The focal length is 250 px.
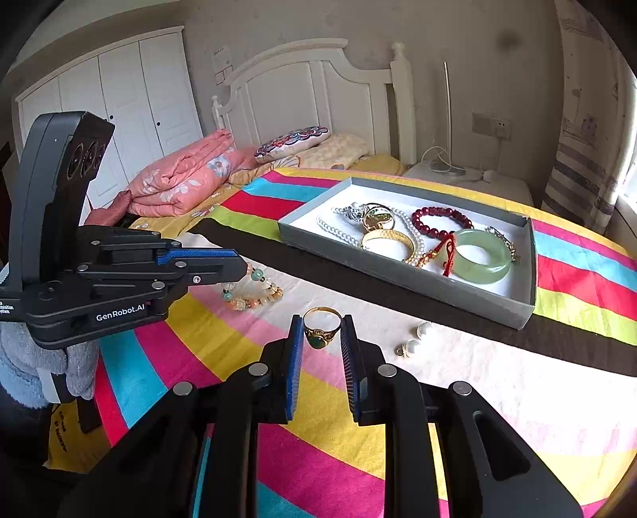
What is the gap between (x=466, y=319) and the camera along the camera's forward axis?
181mm

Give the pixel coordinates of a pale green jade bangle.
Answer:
(482, 257)

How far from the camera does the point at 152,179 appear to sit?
3.075 ft

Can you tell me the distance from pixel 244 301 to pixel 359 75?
1.136 meters

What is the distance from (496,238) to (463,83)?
35.86 inches

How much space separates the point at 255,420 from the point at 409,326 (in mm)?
160

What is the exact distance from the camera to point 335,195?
370 millimetres

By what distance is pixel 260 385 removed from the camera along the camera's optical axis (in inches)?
2.85

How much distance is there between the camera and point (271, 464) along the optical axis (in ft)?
0.388

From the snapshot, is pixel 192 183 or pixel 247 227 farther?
pixel 192 183

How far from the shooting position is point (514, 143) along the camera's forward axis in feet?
2.209

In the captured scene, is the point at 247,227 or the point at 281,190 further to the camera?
the point at 281,190

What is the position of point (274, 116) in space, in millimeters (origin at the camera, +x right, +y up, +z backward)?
(-289, 913, -1321)

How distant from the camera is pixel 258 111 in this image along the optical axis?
1364 millimetres

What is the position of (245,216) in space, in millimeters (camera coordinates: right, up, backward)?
(-129, 80, -409)

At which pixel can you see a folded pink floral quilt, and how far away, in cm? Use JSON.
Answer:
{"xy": [187, 175], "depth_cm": 96.8}

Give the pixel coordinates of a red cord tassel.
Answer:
(450, 253)

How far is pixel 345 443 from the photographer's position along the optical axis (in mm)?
126

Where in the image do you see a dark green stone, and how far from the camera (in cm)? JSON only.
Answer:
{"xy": [317, 341], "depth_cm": 12.7}

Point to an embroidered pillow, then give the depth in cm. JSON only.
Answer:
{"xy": [293, 142], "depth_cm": 95.8}

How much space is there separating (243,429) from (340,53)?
131.2 cm

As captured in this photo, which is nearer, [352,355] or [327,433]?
[352,355]
